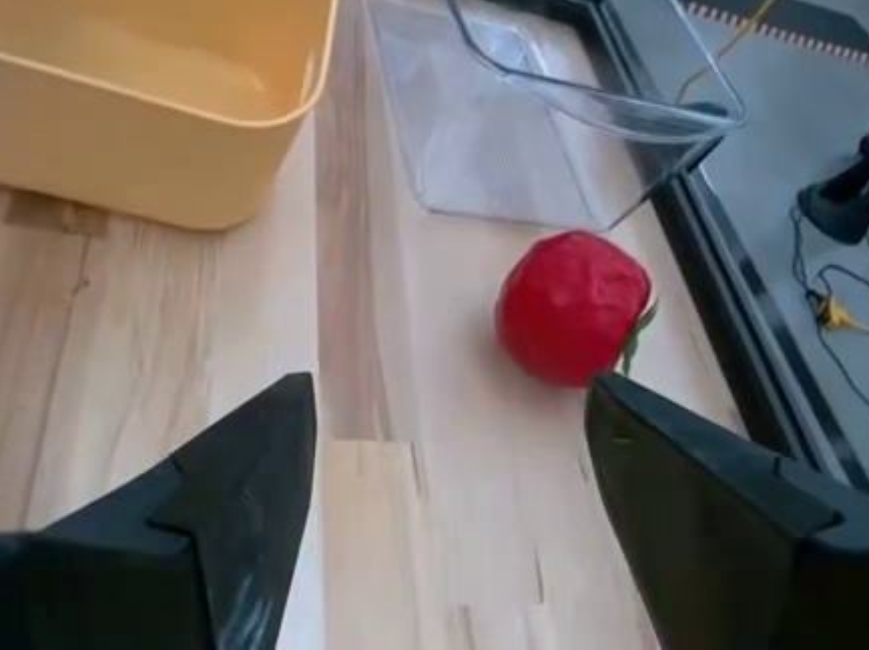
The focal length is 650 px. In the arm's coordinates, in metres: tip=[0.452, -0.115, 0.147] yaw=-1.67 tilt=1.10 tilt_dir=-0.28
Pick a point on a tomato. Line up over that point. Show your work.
Tomato: pixel (574, 305)
Where the gripper would land: (277, 622)
Offset right in the image ~ 0.099 m
Offset up in the image ~ 0.115 m
Image right, in the arm's axes = (cos(yaw), sin(yaw)) = (cos(-1.67), sin(-1.67)) = (-0.099, -0.995)
Image up, in the arm's axes = (-sin(yaw), cos(yaw)) = (0.995, -0.099)
Move = offset right * image right + offset up * image up = 0.099 * (-0.099, -0.995) + 0.115 * (0.995, -0.099) = (0.105, -0.110) m
New position = tip + move = (0.452, -0.115) + (0.105, -0.110) = (0.557, -0.225) m
Length of the move = sqrt(0.105**2 + (-0.110)**2) = 0.152 m
Lined up before moving (within 0.02 m)? 0.152 >= 0.02, so no
